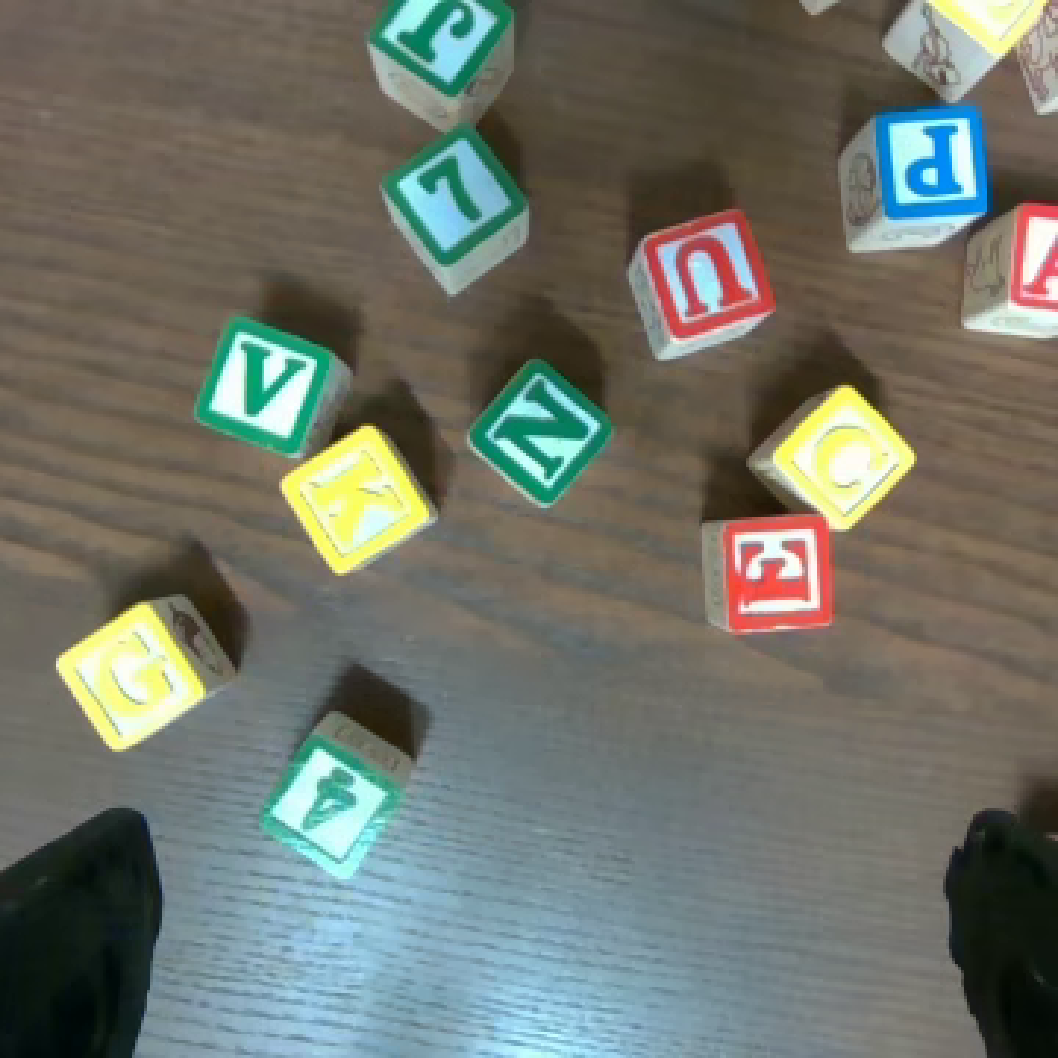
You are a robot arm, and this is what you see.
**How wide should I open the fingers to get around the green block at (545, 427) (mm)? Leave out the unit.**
30

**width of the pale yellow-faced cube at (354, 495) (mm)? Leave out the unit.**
30

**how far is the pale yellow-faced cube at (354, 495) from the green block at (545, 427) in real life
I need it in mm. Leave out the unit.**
54

